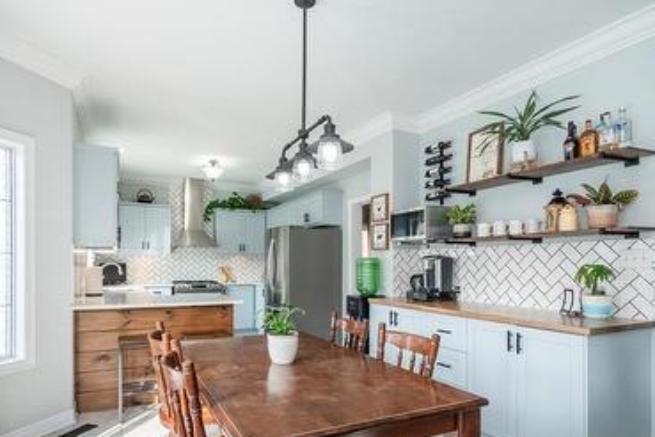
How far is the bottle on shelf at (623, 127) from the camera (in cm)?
237.3
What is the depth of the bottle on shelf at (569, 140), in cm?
259.5
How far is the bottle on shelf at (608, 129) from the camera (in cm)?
245.1
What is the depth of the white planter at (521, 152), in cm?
285.2
